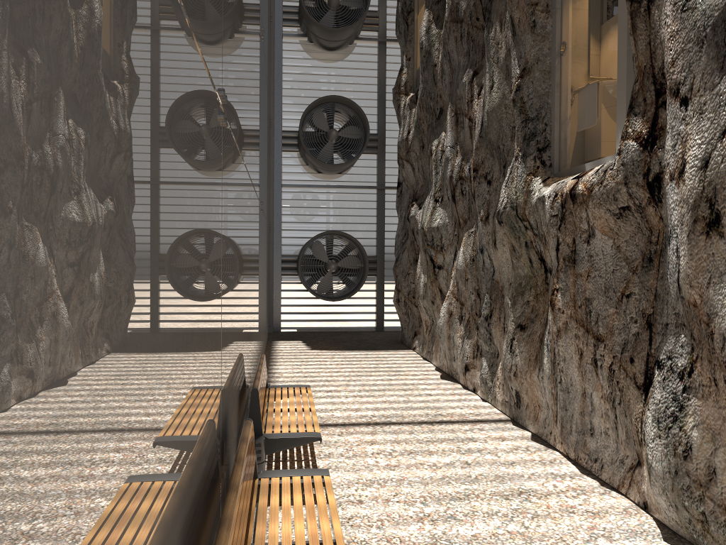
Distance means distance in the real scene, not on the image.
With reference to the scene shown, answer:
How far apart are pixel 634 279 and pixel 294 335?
10.8 meters

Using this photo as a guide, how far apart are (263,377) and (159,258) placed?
13.6 ft

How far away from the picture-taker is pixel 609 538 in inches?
157

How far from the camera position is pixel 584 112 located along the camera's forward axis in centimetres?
598

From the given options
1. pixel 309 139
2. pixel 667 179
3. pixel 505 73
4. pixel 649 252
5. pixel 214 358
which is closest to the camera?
pixel 214 358

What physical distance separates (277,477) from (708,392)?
8.56 ft

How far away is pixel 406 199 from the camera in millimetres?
13557

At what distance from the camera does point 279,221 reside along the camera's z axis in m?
15.4

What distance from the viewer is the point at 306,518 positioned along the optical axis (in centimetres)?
320

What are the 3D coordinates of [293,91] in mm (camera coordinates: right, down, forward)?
(-1723, -4469, 15511)

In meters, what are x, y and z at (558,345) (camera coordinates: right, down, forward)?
(1.73, 0.65, 5.56)

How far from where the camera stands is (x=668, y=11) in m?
4.15

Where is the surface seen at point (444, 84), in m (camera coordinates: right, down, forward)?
(1.29, -2.99, 10.02)

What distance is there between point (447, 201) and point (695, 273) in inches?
250

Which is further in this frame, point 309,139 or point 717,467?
point 309,139

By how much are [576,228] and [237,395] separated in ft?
10.1

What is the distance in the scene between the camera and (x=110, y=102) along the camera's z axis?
1.14 m

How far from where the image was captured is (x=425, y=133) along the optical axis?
37.4 ft

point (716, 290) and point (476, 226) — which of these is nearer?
point (716, 290)

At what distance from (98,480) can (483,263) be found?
24.1 ft

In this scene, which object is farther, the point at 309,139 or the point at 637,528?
the point at 309,139

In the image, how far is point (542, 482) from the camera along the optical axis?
16.4ft

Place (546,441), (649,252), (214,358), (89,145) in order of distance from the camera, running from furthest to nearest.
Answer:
(546,441) > (649,252) > (214,358) > (89,145)
